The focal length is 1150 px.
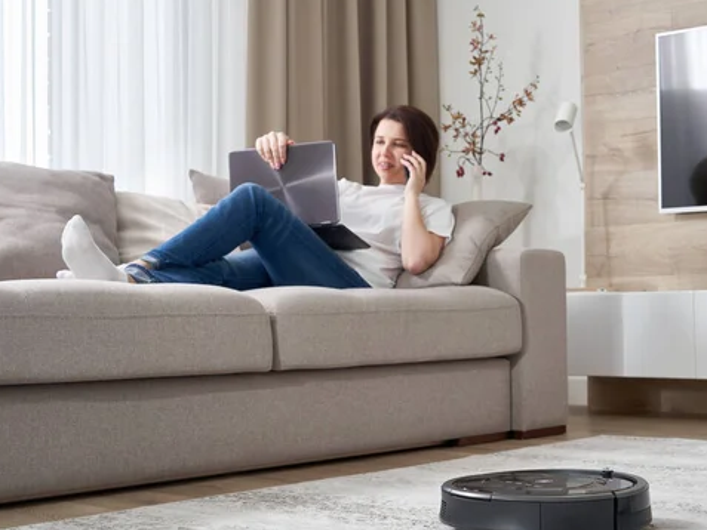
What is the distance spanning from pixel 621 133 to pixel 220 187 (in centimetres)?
169

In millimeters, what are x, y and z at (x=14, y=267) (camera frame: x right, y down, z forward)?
(-892, 6, 3049)

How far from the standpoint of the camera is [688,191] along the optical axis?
4.30 m

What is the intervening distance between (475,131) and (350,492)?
314cm

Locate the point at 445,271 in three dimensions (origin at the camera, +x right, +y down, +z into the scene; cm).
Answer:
(27, 2, 340)

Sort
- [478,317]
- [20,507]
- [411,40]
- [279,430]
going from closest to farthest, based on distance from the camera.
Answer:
[20,507]
[279,430]
[478,317]
[411,40]

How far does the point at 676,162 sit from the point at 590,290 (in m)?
0.60

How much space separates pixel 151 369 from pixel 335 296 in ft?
1.96

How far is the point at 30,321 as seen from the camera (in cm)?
222

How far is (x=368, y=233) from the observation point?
3.49m

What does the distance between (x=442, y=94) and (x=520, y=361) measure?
7.70 ft

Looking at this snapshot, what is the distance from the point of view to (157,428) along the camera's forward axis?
2.47 metres

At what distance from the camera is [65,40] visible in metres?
4.16

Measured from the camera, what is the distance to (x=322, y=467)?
284cm

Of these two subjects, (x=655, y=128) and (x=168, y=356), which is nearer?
(x=168, y=356)

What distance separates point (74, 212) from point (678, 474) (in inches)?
71.3

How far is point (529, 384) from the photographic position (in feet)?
11.2

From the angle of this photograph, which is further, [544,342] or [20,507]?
[544,342]

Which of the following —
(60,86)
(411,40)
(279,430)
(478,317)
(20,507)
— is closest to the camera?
(20,507)

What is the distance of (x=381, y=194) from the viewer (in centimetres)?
360

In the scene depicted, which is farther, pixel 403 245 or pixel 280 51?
pixel 280 51

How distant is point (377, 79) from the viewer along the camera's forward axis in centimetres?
519

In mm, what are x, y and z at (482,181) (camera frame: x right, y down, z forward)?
(588, -382, 5226)
